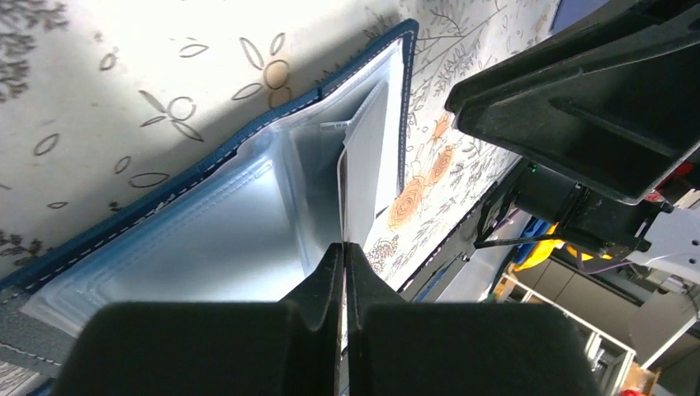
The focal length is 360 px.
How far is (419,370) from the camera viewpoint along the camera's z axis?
30 mm

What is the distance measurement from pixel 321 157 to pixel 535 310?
0.095m

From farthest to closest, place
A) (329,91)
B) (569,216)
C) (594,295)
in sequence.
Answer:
(594,295), (569,216), (329,91)

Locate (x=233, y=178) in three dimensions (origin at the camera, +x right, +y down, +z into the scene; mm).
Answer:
(-33, -7, 100)

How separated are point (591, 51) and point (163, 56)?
139 millimetres

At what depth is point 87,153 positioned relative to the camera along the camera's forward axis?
0.080 meters

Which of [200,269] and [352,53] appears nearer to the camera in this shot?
[200,269]

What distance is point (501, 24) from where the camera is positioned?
0.716ft

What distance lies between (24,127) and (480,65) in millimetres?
224

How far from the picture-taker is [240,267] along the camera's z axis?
114 mm

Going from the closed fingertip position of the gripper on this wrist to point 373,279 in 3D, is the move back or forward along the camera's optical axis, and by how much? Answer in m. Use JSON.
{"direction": "back", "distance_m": 0.049}

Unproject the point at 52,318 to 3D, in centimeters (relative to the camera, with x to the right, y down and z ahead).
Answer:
(-6.7, 2.6, 7.9)

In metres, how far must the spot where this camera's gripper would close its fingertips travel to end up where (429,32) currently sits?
0.104

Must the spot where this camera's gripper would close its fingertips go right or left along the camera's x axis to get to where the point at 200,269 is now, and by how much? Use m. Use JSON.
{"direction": "left", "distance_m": 0.041}

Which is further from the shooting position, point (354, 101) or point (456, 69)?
point (456, 69)

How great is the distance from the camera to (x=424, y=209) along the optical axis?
0.270m

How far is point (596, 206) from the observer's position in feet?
1.283

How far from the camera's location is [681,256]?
0.347 metres

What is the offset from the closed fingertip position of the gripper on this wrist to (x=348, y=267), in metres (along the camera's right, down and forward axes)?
(0.001, 0.002, -0.036)

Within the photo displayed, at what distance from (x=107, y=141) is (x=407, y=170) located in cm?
16.0

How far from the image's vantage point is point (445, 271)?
411mm

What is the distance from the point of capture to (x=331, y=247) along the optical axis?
13.4 centimetres

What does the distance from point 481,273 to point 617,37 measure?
21.94 inches

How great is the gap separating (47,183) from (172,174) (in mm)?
27

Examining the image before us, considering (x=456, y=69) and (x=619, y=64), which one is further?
(x=456, y=69)

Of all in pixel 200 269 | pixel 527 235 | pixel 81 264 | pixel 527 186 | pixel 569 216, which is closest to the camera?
pixel 81 264

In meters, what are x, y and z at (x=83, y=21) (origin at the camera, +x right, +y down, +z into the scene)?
(-0.053, -0.036, 0.069)
